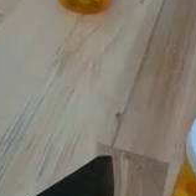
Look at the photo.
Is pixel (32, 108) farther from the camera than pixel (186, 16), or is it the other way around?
pixel (186, 16)

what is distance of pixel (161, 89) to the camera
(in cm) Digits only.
26.1

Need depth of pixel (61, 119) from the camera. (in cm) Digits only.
23.7

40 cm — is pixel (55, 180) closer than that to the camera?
yes

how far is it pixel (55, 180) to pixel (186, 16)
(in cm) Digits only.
18.4

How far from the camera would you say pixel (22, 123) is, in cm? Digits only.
23.3

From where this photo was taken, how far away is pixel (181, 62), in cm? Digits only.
28.3

